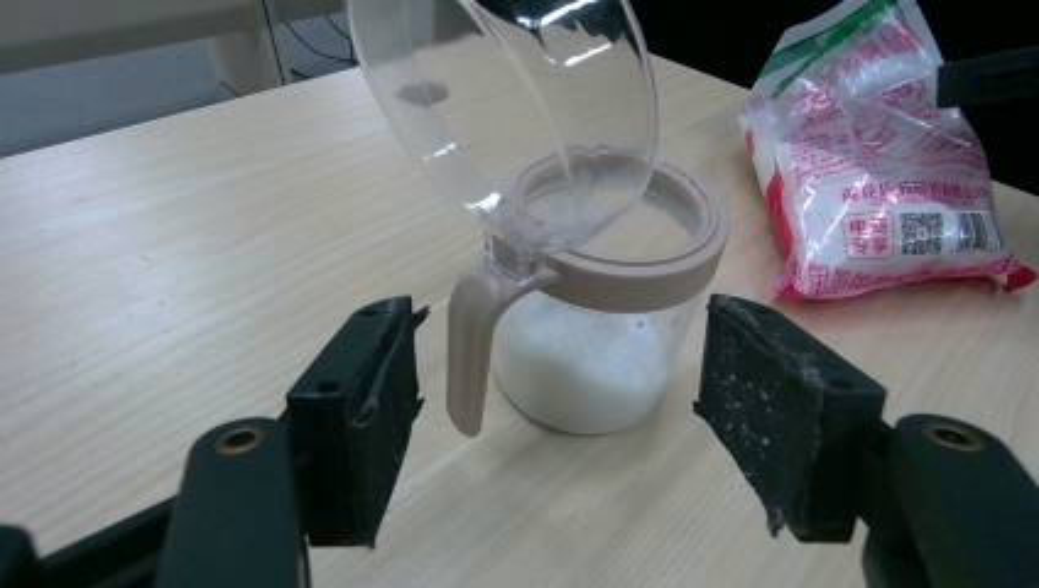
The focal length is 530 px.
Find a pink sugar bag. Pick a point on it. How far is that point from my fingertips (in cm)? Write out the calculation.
Where the fingertips would meet: at (567, 324), depth ~ 11.2 cm
Pink sugar bag: at (871, 165), depth ~ 29.0 cm
Ahead = object depth - fingertip depth = 29.0 - 11.2 = 17.8 cm
Right of the fingertips ~ 18.5 cm
Down from the fingertips ~ -7.7 cm
Straight-line distance = sqrt(ahead**2 + right**2 + down**2) = sqrt(17.8**2 + 18.5**2 + (-7.7)**2) = 26.8 cm
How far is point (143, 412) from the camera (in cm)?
21.6
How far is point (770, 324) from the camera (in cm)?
8.8
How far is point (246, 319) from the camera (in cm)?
25.6
